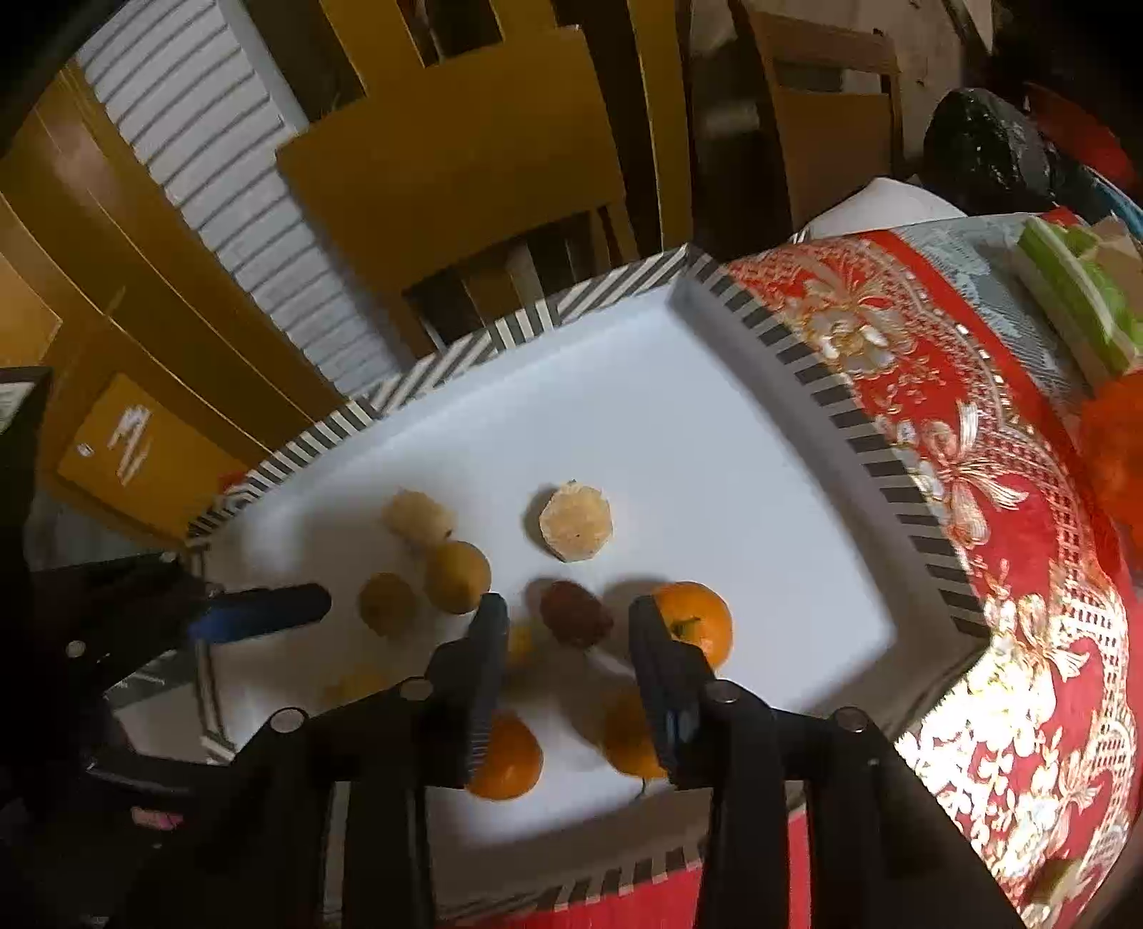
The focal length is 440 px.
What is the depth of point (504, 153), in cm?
40.3
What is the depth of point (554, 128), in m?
0.393
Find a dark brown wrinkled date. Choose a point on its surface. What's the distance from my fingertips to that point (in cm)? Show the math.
Where the fingertips would meet: pixel (567, 613), depth ≈ 12.9 cm
Dark brown wrinkled date: pixel (573, 611), depth ≈ 15.2 cm
Ahead = object depth − fingertip depth = 15.2 − 12.9 = 2.3 cm
Right of the fingertips ≈ 0.2 cm
Down from the fingertips ≈ 0.6 cm
Total distance = √(ahead² + right² + down²) = √(2.3² + 0.2² + 0.6²) = 2.4 cm
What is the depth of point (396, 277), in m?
0.480
